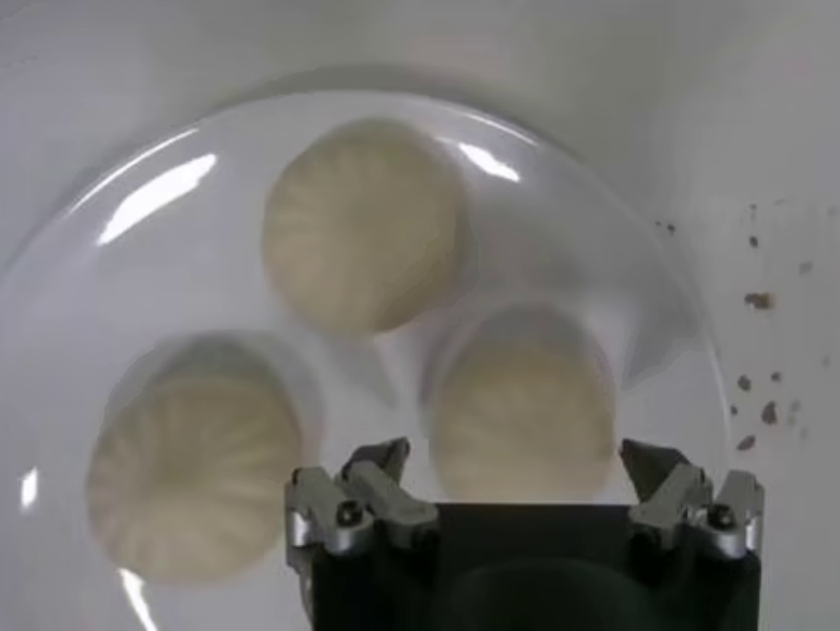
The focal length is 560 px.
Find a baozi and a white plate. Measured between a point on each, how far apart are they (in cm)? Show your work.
Baozi: at (366, 223), depth ≈ 21.9 cm
White plate: at (38, 328), depth ≈ 21.4 cm
Difference across the image ≈ 13.2 cm
Depth difference = 21.9 - 21.4 = 0.5 cm
Distance = √(difference across the image² + depth difference²) = √(13.2² + 0.5²) = 13.2 cm
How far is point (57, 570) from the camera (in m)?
0.22
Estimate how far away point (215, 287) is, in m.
0.23
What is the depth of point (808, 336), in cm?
27.9
